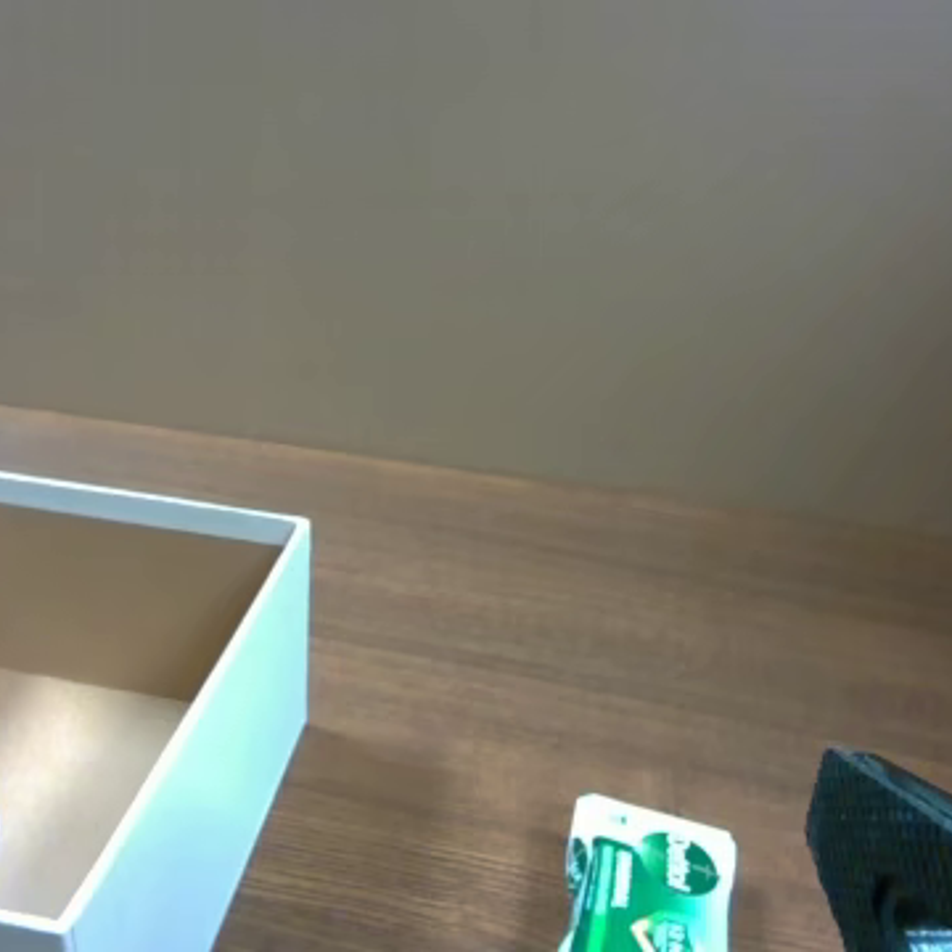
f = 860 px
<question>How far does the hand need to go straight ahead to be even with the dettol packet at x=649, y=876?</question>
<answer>12.8 centimetres</answer>
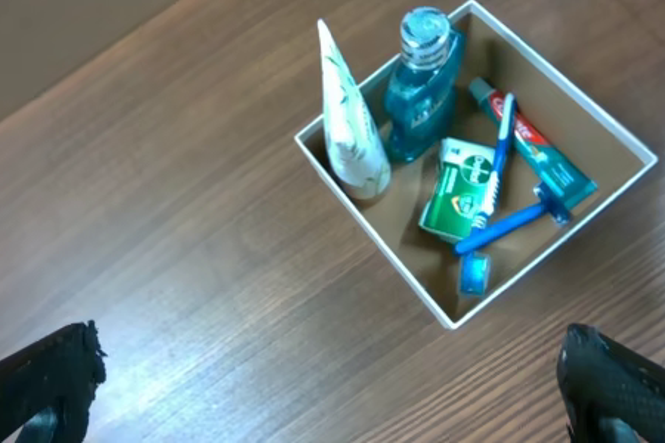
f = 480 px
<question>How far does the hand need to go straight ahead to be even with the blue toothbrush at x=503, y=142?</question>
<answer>32.4 centimetres</answer>
